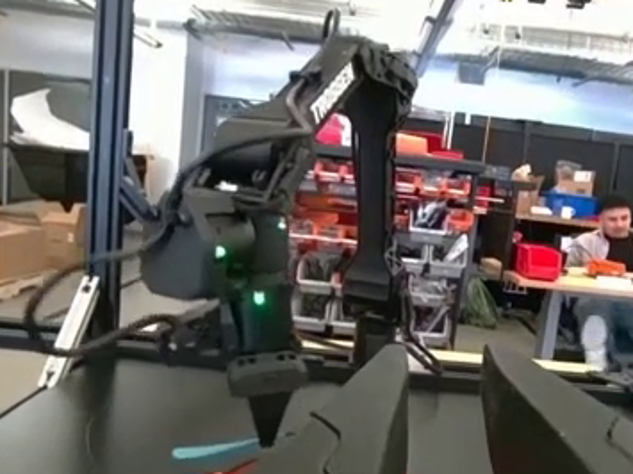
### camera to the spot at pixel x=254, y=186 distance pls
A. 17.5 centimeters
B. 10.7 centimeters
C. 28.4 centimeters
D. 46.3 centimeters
D

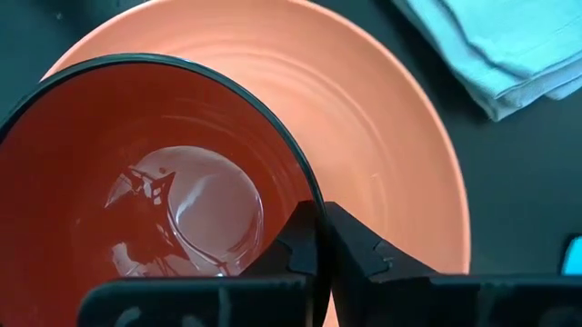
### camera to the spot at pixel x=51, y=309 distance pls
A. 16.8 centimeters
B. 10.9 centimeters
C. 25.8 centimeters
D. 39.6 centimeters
B

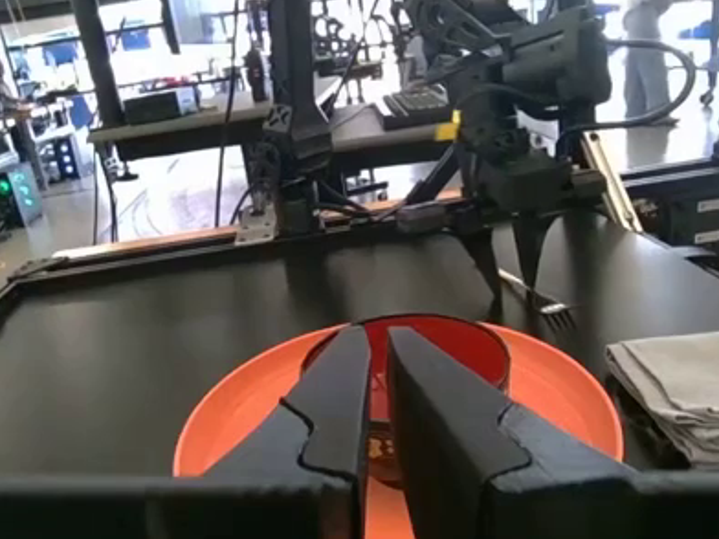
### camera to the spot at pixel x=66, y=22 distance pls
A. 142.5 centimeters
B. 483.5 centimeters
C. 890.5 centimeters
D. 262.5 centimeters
B

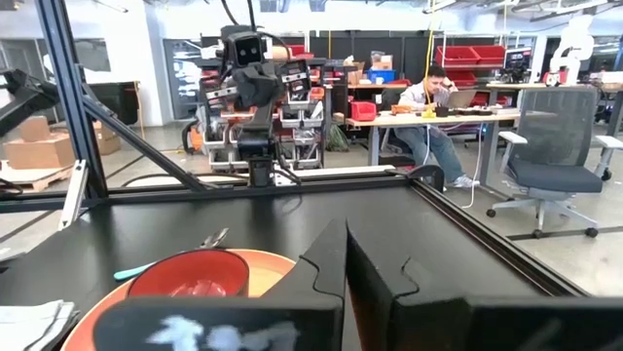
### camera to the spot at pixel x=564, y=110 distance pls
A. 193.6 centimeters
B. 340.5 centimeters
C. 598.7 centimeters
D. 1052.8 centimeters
A

